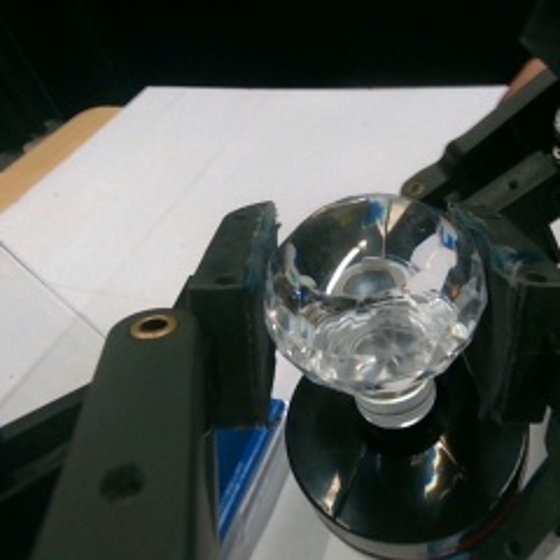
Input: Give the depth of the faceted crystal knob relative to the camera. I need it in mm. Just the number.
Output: 85
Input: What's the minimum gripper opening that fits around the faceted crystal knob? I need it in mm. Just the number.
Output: 35
